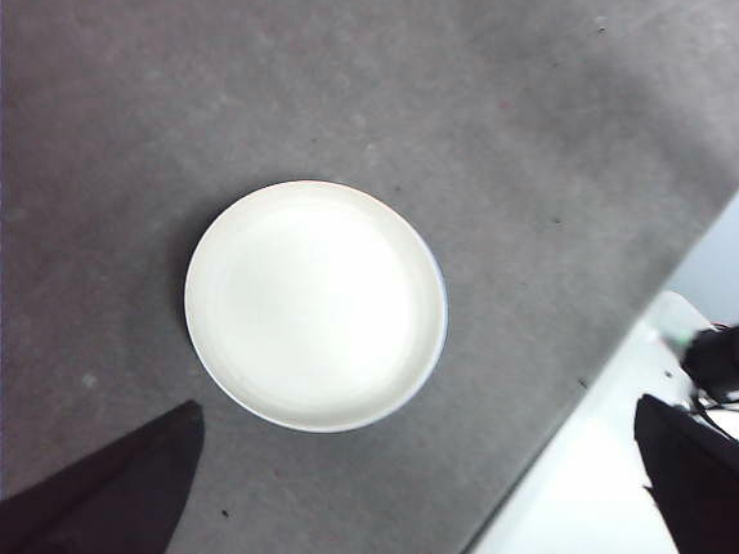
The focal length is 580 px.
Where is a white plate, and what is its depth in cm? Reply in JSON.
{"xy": [316, 295], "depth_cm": 48.0}
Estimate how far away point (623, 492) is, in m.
0.516
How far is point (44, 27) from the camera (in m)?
0.484
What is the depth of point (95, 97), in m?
0.481
